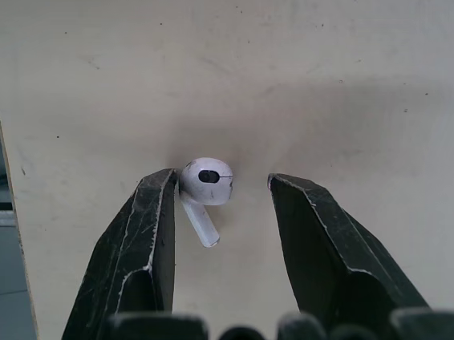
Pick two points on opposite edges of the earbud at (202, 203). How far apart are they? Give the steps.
Actual size ≈ 2.8 cm
Endpoints: (199, 238), (208, 158)
Size in pixels = √((208 - 199)² + (238 - 158)²) = 81 px
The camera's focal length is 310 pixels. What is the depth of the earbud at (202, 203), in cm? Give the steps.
Depth = focal length · actual size / size in pixels = 310 · 2.8 / 81 = 10.7 cm
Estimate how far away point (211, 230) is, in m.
0.109
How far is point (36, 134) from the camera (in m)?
0.103
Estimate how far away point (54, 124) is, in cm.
10.3
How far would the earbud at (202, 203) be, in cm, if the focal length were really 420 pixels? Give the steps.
Depth = focal length · actual size / size in pixels = 420 · 2.8 / 81 = 14.5 cm
